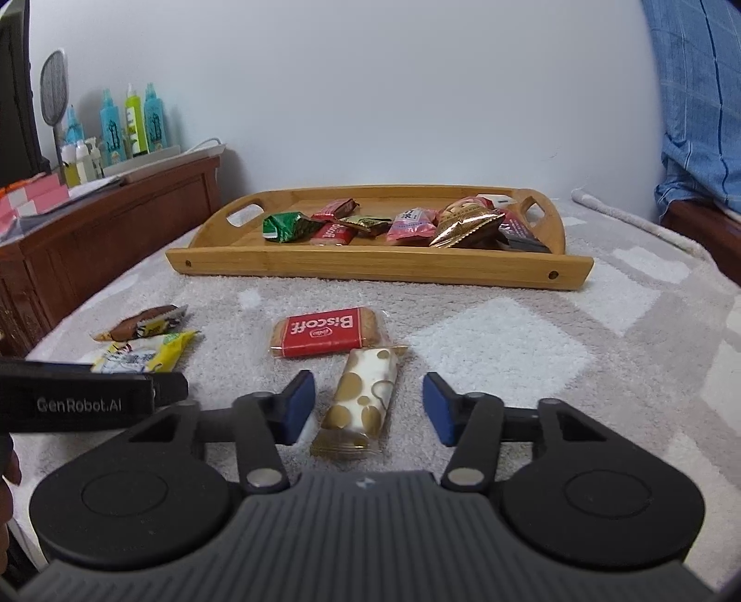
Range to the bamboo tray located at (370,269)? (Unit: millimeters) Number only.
261

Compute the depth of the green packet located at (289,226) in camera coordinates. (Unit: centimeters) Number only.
32.6

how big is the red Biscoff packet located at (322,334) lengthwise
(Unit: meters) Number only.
0.066

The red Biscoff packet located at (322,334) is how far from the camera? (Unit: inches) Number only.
7.9

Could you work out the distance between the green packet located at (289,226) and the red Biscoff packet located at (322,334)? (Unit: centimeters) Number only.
16.2

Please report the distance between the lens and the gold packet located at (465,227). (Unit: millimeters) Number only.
255

